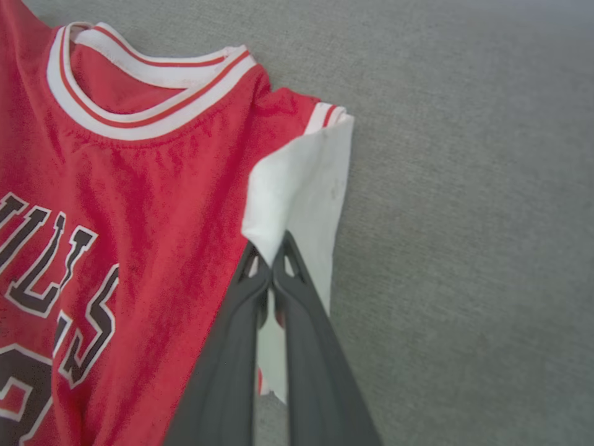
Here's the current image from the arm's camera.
the point at (573, 285) camera distance (cm) = 16.9
the point at (244, 168) camera range (cm) = 17.6
the point at (91, 394) z-depth (cm) = 15.0
distance between the point at (87, 191) and the point at (101, 151) (cm) = 2.6
